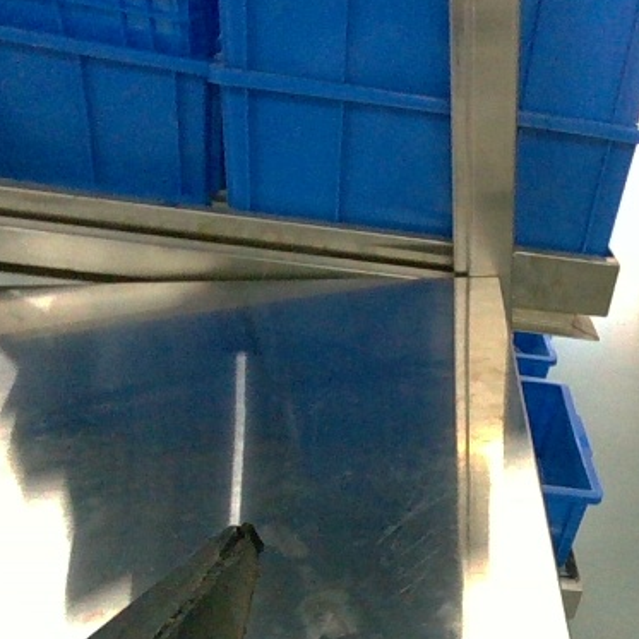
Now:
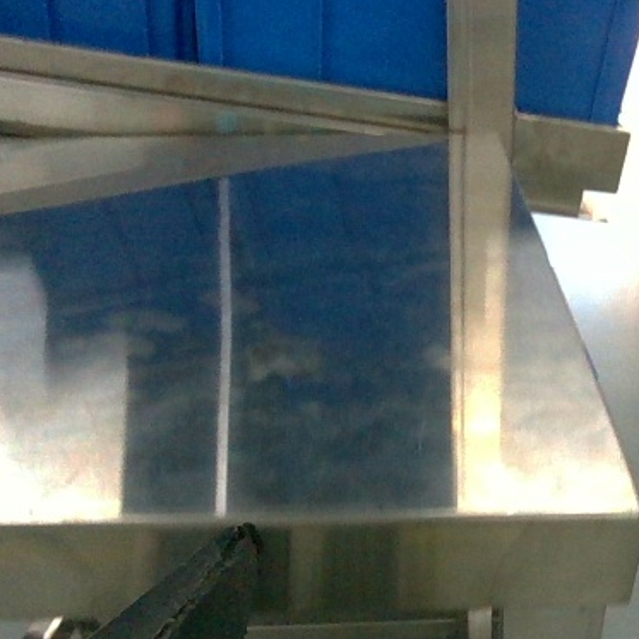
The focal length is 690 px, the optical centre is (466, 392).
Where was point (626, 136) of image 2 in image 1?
[615, 268]
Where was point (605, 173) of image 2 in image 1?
[596, 301]
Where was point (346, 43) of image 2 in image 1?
[361, 188]
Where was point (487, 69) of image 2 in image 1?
[488, 223]
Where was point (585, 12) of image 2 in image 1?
[577, 161]
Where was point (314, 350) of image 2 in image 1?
[351, 604]
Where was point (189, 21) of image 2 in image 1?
[217, 160]
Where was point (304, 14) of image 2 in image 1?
[323, 165]
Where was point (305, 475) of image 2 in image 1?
out of view
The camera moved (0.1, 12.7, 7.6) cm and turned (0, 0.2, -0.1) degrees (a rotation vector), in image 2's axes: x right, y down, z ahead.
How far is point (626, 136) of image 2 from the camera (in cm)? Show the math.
Match in image 1: (615, 268)
Lens distortion: small
Corrected for the turn = (615, 268) rotated by (0, -0.2, 0.1) degrees = (613, 268)
Parallax in y = 268 - 136 = 132 px
Pixels from centre = 268 - 392 = -124 px
Depth = (focal length · move down - pixels from centre · move ahead) / parallax = (690 · 12.7 - (-124) · 7.6) / 132 = (8763 - (-942.4)) / 132 = 9705.4 / 132 = 73.5 cm
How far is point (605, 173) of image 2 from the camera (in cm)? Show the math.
Match in image 1: (596, 301)
Lens distortion: small
Corrected for the turn = (596, 301) rotated by (0, -0.2, 0.1) degrees = (594, 301)
Parallax in y = 301 - 173 = 128 px
Pixels from centre = 301 - 392 = -91 px
Depth = (focal length · move down - pixels from centre · move ahead) / parallax = (690 · 12.7 - (-91) · 7.6) / 128 = (8763 - (-691.6)) / 128 = 9454.6 / 128 = 73.9 cm
